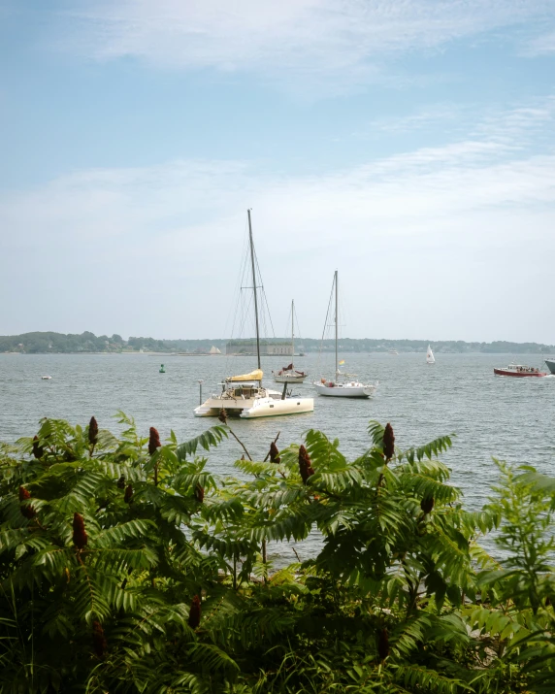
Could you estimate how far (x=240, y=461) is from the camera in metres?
6.28

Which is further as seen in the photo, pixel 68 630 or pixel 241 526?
pixel 241 526

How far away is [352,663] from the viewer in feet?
14.0

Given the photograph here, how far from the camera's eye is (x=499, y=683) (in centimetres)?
455

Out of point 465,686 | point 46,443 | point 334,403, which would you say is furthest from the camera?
point 334,403

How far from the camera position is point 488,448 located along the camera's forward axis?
40.2 m

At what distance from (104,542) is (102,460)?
3.59 feet

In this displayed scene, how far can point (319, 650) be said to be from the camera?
14.4ft

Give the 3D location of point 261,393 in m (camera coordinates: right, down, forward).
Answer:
(-1.33, 3.88, 59.66)

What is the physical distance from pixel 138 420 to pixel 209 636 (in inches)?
2115

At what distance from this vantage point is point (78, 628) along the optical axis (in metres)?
4.29

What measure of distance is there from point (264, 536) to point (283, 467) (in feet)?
3.30

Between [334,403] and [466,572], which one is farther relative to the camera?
[334,403]

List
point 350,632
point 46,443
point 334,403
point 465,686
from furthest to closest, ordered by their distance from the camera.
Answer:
point 334,403 → point 46,443 → point 350,632 → point 465,686

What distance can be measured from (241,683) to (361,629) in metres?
0.90

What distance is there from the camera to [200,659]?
4195 mm

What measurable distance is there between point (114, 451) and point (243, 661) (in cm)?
205

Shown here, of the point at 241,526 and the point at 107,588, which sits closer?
the point at 107,588

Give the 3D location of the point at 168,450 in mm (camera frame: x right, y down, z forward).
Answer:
(-750, 714, 4922)

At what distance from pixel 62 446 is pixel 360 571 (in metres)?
2.68

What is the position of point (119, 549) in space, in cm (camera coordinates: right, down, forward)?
(-90, 116, 409)

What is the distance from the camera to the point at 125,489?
502 cm

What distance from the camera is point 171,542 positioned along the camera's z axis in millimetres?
4895
